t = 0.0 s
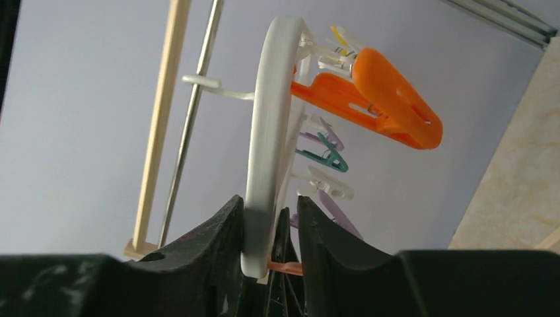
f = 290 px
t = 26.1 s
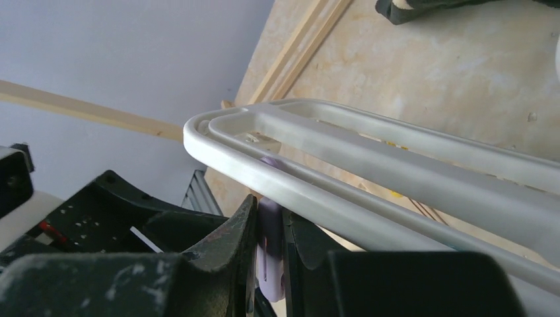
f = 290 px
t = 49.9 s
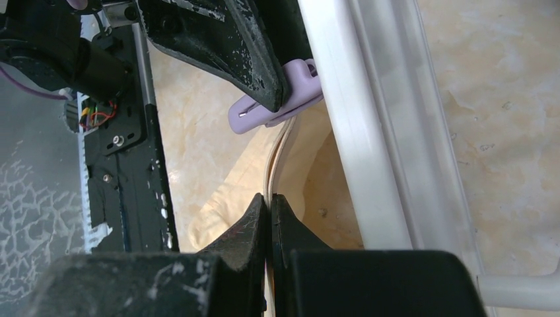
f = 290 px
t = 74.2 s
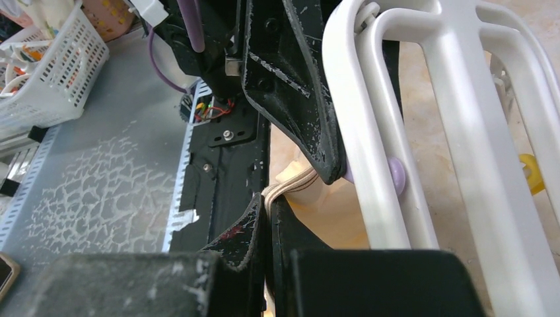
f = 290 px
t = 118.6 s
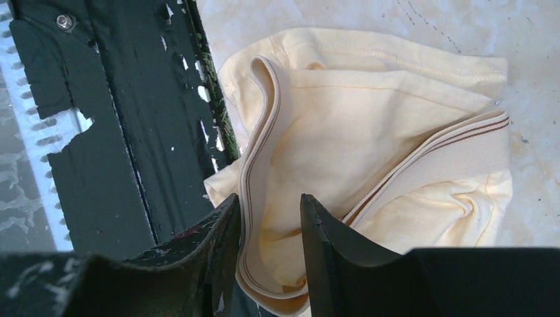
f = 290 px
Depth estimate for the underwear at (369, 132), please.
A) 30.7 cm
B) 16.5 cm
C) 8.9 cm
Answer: B) 16.5 cm
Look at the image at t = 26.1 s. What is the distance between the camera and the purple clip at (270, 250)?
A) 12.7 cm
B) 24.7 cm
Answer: A) 12.7 cm
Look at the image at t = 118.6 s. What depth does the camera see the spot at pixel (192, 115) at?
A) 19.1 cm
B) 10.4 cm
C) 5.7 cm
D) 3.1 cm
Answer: A) 19.1 cm
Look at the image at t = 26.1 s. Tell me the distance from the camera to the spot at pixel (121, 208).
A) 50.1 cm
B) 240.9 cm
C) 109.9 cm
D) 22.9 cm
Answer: D) 22.9 cm
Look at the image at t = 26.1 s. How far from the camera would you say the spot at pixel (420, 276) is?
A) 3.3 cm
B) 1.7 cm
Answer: A) 3.3 cm
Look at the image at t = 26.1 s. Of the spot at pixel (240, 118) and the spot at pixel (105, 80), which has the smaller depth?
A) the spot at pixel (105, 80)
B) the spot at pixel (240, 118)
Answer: B) the spot at pixel (240, 118)
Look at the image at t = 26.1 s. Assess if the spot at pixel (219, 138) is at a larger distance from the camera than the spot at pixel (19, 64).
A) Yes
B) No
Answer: B) No
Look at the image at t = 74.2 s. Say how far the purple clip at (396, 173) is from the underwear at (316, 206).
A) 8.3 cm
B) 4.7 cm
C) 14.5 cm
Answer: A) 8.3 cm
